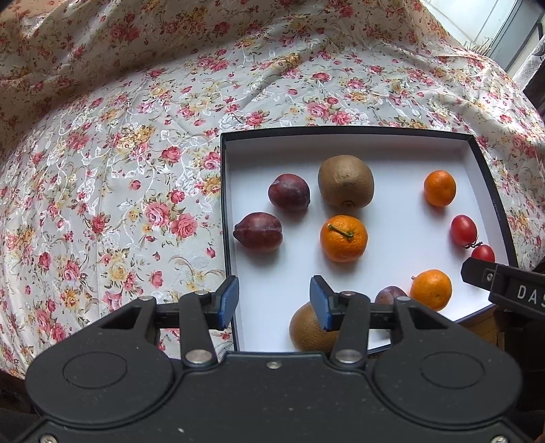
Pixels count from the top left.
Prompt: Is the dark plum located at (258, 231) wider than a width of 3 cm?
Response: Yep

Prompt: In the picture, is the floral cloth located at (120, 96) further left or further right than the kiwi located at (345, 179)?
Response: Left

Prompt: which direction in depth does the floral cloth located at (120, 96) travel to get to the mandarin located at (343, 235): farther from the camera or closer to it?
Response: Closer

Prompt: Which way does the dark plum need to move relative to the camera to reach the floral cloth located at (120, 96), farther or closer?
Response: Farther

